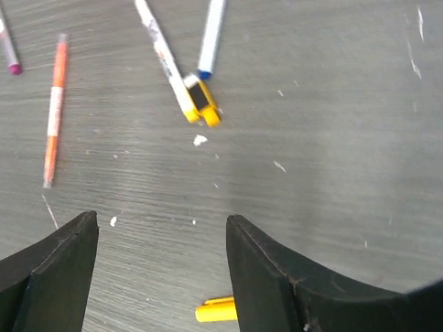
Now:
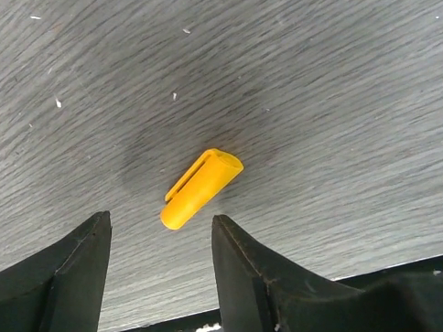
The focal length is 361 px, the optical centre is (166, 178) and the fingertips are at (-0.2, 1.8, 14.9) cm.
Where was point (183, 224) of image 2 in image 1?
[204, 321]
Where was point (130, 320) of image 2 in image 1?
out of view
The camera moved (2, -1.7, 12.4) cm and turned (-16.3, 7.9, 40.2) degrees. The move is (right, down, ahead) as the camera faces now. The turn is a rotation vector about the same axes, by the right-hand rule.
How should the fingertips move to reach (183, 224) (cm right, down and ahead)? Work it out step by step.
Same point in image 1: (204, 321)
Lens distortion: small
Without the rotation = (204, 321) rotated by (16.3, -7.9, -40.2) degrees = (201, 181)
Parallax in y = 181 - 224 = -43 px
Pixels from centre = 181 - 178 = 3 px
Depth = (focal length * move down - pixels from centre * move ahead) / parallax = (361 * (-1.7) - 3 * 12.4) / (-43) = (-613.7 - 37.2) / (-43) = -650.9 / (-43) = 15.1 cm
Right of the camera = (x - centre x) * depth / focal length = (183 - 166) * 15.1 / 361 = 0.7 cm
Down from the camera = (y - centre y) * depth / focal length = (224 - 178) * 15.1 / 361 = 1.9 cm
Offset = (right, down, depth) - fingertips = (0.7, 1.9, 15.1) - (-0.2, 1.8, 14.9) = (0.9, 0.1, 0.2) cm
Between the fingers? yes
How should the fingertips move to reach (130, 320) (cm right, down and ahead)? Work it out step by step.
Same point in image 1: out of view, so can't triangulate
Depth by eye ≈ 20.9 cm
Right of the camera = (x - centre x) * depth / focal length = (130 - 166) * 20.9 / 361 = -2.1 cm
Down from the camera = (y - centre y) * depth / focal length = (320 - 178) * 20.9 / 361 = 8.2 cm
Offset = (right, down, depth) - fingertips = (-2.1, 8.2, 20.9) - (-0.2, 1.8, 14.9) = (-1.9, 6.4, 6.0) cm
Between the fingers? no
